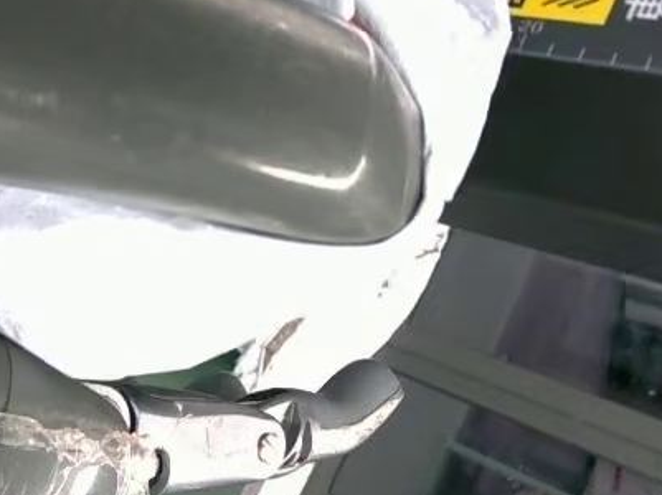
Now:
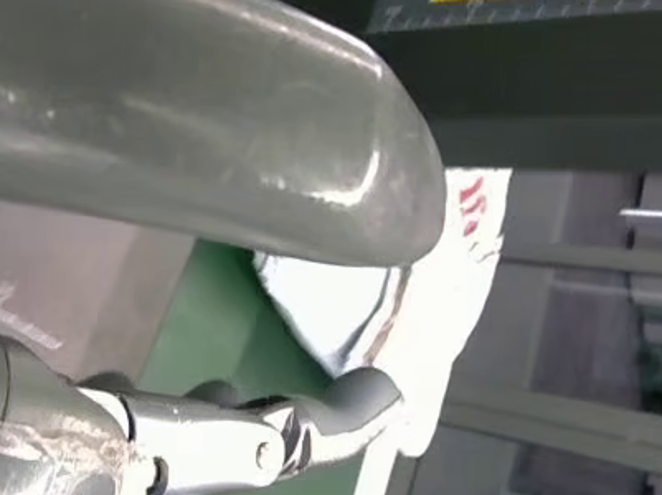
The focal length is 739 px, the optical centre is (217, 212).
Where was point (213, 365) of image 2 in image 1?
hidden
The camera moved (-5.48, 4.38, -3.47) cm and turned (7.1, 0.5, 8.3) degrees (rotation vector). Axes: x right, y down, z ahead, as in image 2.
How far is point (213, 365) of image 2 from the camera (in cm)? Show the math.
Same point in image 1: hidden, so can't triangulate
Depth ≈ 51.9 cm
